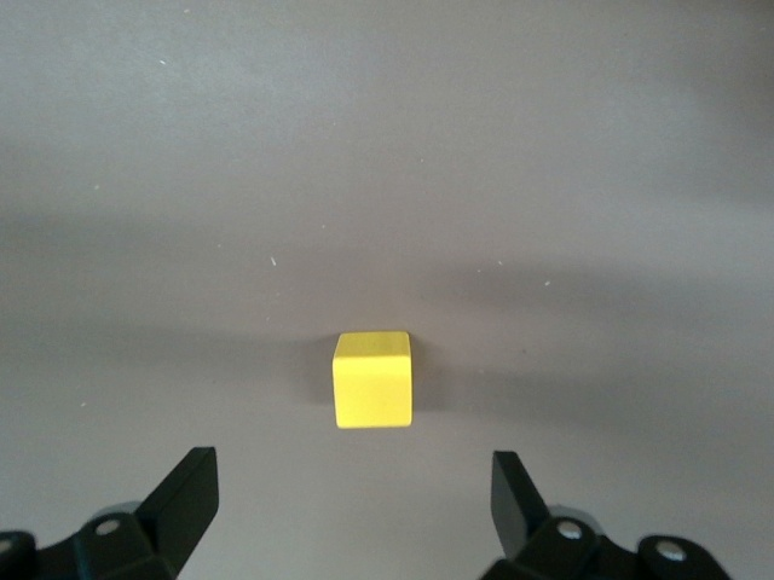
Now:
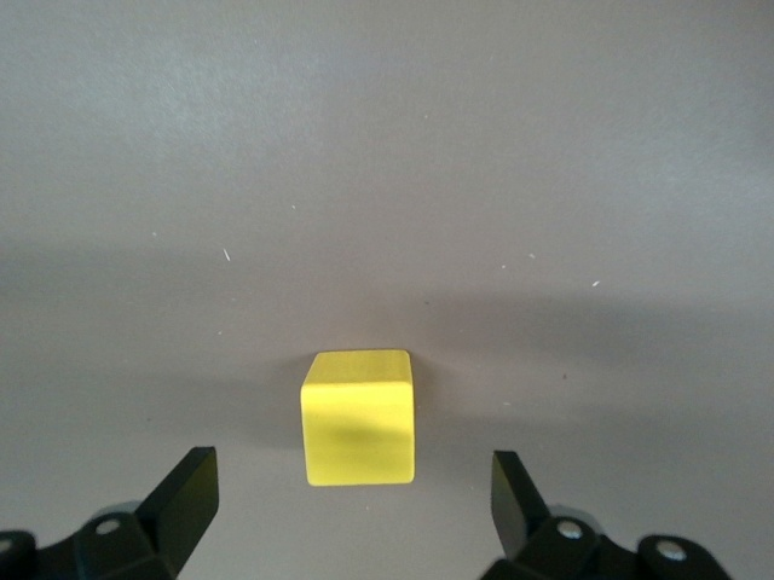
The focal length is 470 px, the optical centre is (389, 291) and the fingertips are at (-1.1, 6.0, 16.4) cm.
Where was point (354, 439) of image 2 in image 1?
[370, 396]
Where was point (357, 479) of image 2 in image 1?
[371, 423]
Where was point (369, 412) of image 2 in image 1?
[379, 379]
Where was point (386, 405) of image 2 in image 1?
[392, 374]
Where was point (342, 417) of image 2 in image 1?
[360, 382]
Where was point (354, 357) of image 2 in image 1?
[368, 336]
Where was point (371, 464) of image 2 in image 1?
[381, 414]
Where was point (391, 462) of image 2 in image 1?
[395, 412]
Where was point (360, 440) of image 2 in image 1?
[374, 397]
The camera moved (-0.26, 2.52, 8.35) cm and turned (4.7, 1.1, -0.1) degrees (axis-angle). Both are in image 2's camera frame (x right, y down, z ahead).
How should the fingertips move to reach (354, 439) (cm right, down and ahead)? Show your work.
Same point in image 1: (370, 396)
Lens distortion: small
Without the rotation = (370, 396) rotated by (-4.7, -1.1, 0.1) degrees = (360, 437)
Disparity in x = 360 − 354 = 6 px, too small to triangulate
Estimated depth ≈ 20.7 cm
Right of the camera = (x − centre x) × depth / focal length = (354 − 389) × 20.7 / 470 = -1.5 cm
Down from the camera = (y − centre y) × depth / focal length = (439 − 291) × 20.7 / 470 = 6.5 cm
From the fingertips = (right, down, depth) − fingertips = (-1.5, 6.5, 20.7) − (-1.1, 6.0, 16.4) = (-0.4, 0.5, 4.3) cm
Would closing now pinch that exact spot? no
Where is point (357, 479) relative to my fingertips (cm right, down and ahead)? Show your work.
Same point in image 1: (371, 423)
Lens distortion: small
Without the rotation = (371, 423) rotated by (-4.7, -1.1, 0.1) degrees = (361, 466)
Disparity in y = 466 − 479 = -13 px
Pixels from centre = 466 − 291 = 175 px
Depth = (focal length × move down − pixels from centre × move ahead) / disparity = (470 × 2.52 − 175 × 8.35) / (-13) = (1184.4 − 1461.25) / (-13) = -276.85 / (-13) = 21.3 cm
Right of the camera = (x − centre x) × depth / focal length = (357 − 389) × 21.3 / 470 = -1.5 cm
Down from the camera = (y − centre y) × depth / focal length = (479 − 291) × 21.3 / 470 = 8.5 cm
From the fingertips = (right, down, depth) − fingertips = (-1.5, 8.5, 21.3) − (-1.1, 6.0, 16.4) = (-0.4, 2.5, 4.9) cm
Would closing now pinch that exact spot? no
